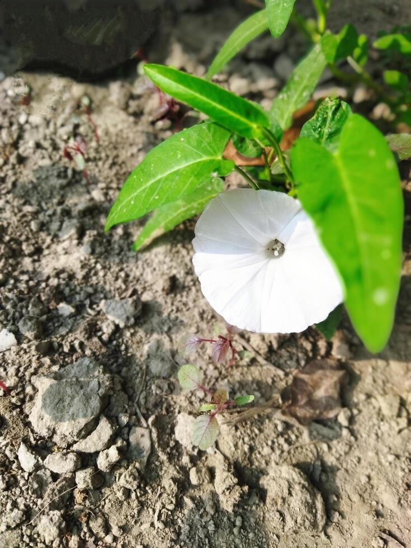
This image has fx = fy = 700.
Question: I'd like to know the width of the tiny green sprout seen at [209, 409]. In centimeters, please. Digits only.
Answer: 3.1

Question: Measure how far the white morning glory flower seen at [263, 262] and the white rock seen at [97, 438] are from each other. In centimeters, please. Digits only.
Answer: 9.6

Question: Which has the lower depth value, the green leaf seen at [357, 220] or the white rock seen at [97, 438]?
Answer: green leaf

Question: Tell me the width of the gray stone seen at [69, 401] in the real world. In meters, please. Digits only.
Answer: 0.036

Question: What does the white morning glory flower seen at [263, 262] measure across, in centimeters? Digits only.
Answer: 6.3

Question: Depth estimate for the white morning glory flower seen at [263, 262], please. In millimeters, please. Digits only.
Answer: 277

